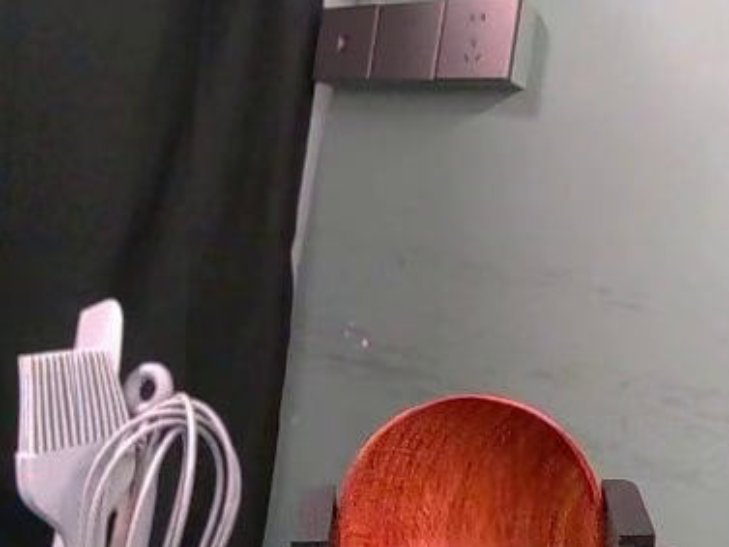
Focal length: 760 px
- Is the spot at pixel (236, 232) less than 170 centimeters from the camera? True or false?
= True
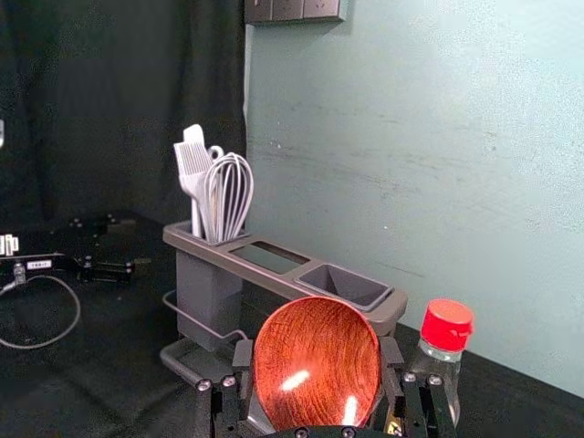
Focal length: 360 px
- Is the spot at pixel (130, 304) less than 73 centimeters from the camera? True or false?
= True
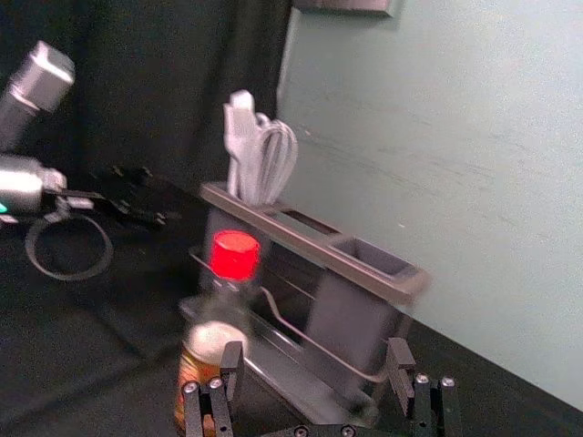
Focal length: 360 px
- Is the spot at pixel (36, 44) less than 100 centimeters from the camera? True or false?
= True
